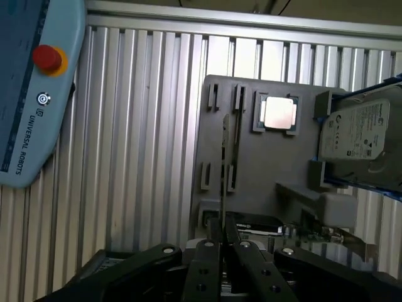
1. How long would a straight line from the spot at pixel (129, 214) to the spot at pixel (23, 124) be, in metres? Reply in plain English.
The distance is about 0.181 metres.
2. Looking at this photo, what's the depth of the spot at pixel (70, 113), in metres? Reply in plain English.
Roughly 0.351 metres.
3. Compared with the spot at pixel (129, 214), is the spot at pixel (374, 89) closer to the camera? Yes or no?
Yes
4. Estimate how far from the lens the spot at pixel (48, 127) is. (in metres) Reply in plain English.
0.312 metres from the camera.
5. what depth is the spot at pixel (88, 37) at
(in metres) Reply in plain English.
Depth: 0.351 metres.
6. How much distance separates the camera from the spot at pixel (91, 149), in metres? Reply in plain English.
I'd estimate 0.352 metres.
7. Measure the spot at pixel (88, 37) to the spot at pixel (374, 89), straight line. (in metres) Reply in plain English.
Straight line: 0.368 metres.
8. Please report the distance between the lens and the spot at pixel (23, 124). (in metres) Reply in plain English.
Roughly 0.311 metres.
